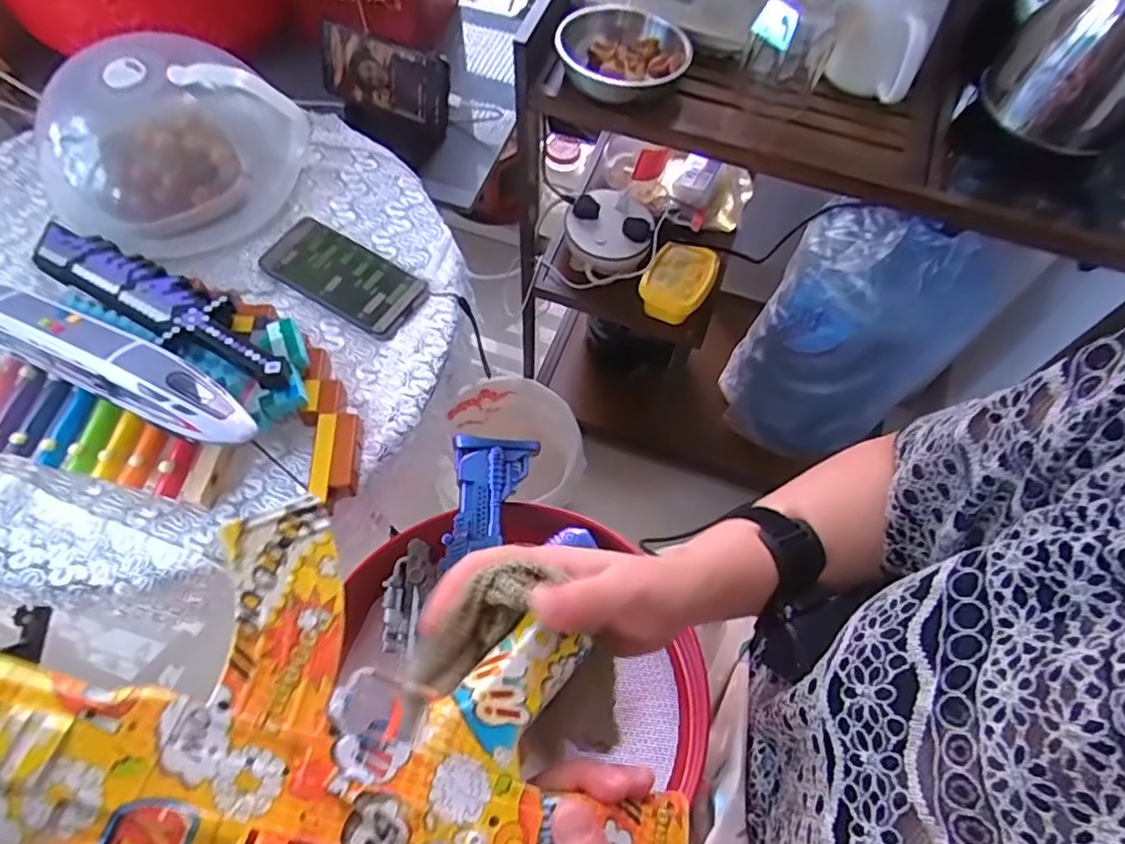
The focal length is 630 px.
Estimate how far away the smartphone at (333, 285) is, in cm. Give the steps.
Edges: (277, 239), (410, 314)
Physical span across the line of sight ≈ 14.0 cm
Span in the image = √((410 - 277)² + (314 - 239)²) = 153 px
Depth = focal length · physical span / span in the image = 630 · 14.0 / 153 = 57.6 cm
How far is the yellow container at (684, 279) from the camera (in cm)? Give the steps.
Edges: (691, 245), (660, 322)
Physical span across the line of sight ≈ 10.3 cm
Span in the image = √((691 - 660)² + (322 - 245)²) = 83 px
Depth = focal length · physical span / span in the image = 630 · 10.3 / 83 = 78.2 cm
